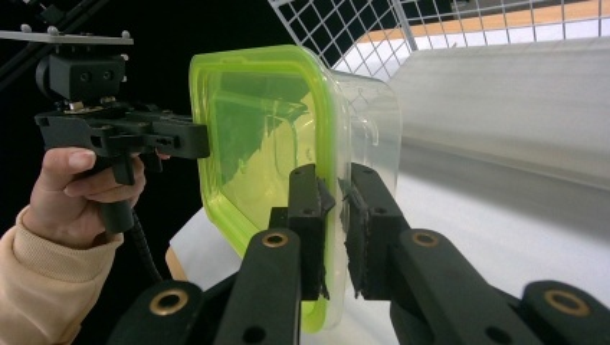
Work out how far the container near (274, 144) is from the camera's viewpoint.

184 millimetres

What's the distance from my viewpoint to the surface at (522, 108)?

287 millimetres

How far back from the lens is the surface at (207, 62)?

193 millimetres

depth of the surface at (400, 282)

69 millimetres

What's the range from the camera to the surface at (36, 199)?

254 millimetres

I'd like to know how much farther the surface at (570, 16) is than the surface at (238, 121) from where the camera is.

118 millimetres

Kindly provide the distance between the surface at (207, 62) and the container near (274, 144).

67 millimetres

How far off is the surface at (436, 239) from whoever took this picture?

68 millimetres

